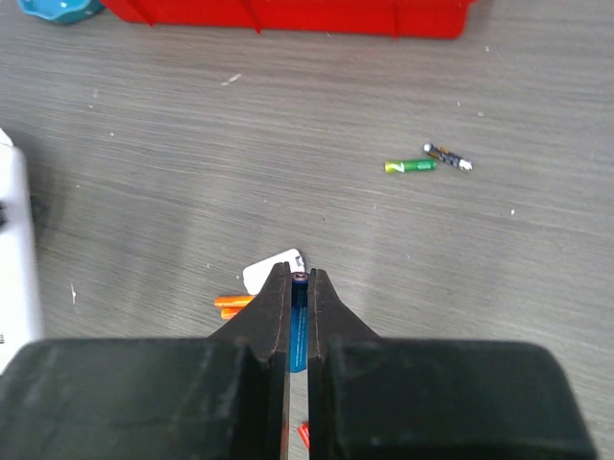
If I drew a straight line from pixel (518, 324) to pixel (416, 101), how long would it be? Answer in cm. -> Approximately 20.9 cm
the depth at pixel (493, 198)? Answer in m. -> Approximately 0.311 m
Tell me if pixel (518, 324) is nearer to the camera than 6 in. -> No
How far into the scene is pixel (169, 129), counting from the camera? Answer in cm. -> Approximately 41.5 cm
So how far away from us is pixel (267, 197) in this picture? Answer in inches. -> Approximately 14.5 in
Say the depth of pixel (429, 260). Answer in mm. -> Approximately 316 mm
